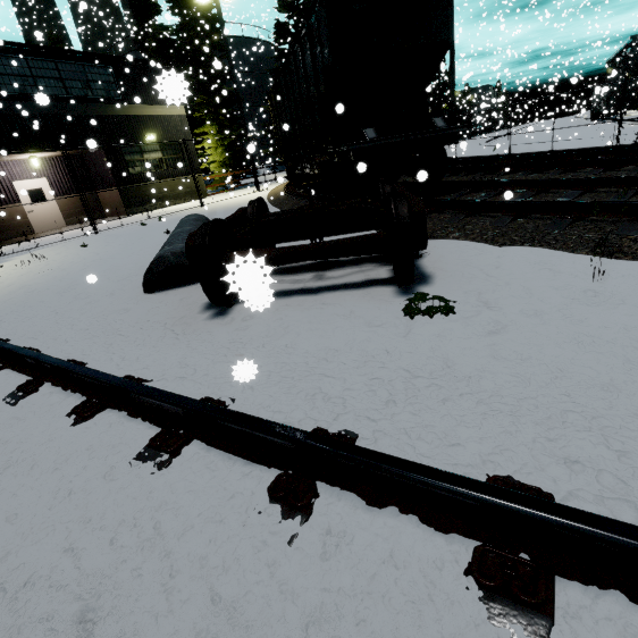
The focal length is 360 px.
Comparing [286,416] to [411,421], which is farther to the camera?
[286,416]

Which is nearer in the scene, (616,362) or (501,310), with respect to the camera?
(616,362)

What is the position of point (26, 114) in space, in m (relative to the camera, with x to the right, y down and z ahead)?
(-9.18, -6.46, 11.47)

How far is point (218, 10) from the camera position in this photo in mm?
18263

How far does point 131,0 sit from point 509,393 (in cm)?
4265

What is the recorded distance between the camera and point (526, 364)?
2.34 meters

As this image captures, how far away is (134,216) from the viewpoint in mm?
19460

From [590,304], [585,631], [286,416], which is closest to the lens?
[585,631]

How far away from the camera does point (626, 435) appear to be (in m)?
1.66

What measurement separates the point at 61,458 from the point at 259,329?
1.78 m

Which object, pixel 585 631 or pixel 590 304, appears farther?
pixel 590 304

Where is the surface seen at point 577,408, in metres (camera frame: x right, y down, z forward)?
(1.37, 0.47, 1.90)

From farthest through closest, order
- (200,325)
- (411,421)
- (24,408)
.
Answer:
(200,325)
(24,408)
(411,421)

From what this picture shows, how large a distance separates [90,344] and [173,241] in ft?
9.91

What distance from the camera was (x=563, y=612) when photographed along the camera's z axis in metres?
1.08

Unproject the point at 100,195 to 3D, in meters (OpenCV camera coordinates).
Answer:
(-12.24, -6.94, 20.53)

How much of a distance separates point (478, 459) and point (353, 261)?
3812mm

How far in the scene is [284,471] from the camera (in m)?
1.69

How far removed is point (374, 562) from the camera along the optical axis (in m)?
1.31

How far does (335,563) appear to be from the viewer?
1.32 metres

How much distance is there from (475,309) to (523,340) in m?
0.62

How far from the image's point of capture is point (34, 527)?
176cm

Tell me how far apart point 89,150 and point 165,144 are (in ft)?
15.2
